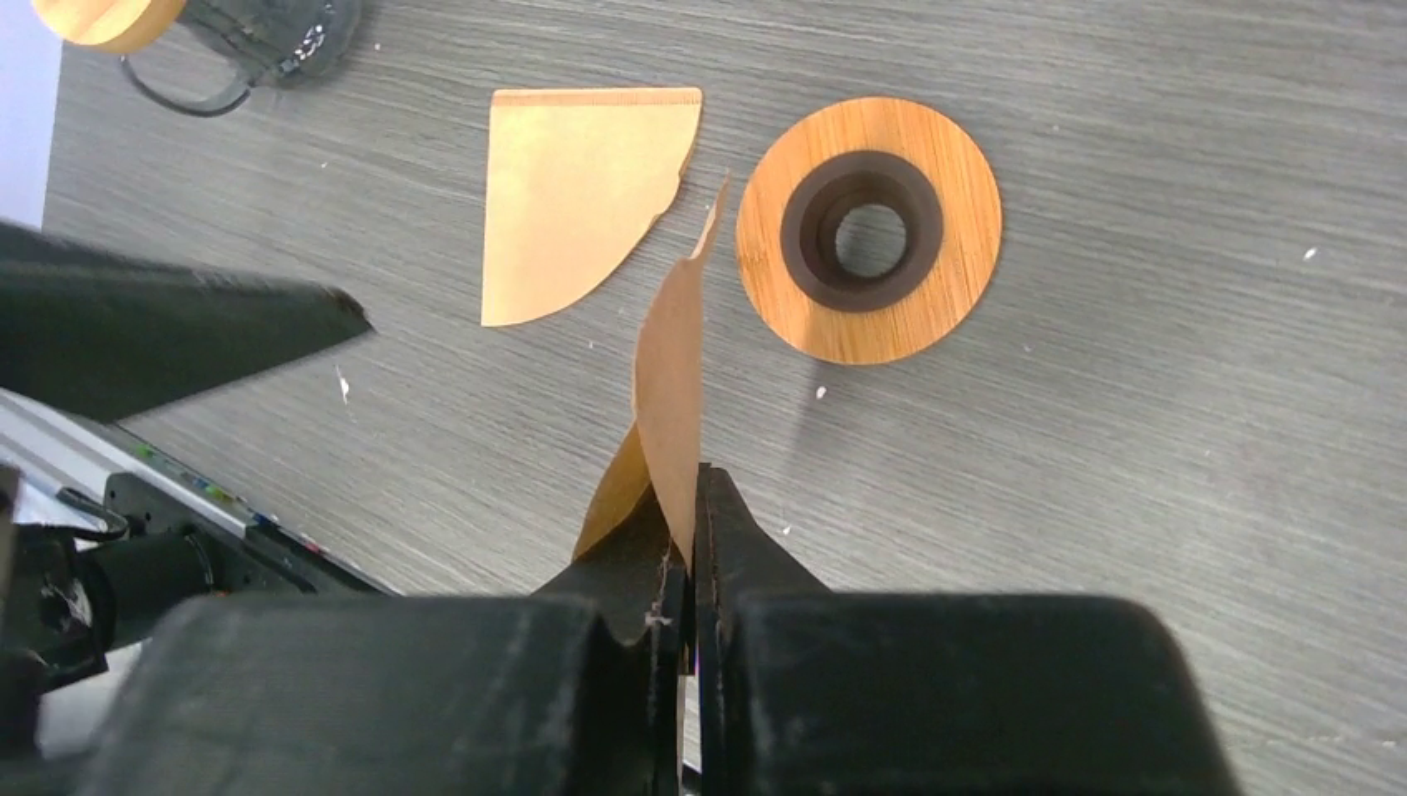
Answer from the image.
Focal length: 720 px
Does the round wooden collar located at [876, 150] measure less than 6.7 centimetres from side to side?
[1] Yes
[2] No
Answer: 2
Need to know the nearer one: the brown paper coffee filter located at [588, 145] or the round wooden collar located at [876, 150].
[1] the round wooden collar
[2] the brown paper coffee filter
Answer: 1
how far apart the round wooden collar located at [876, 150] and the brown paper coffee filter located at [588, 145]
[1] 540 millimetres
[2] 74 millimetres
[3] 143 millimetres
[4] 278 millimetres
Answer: 3
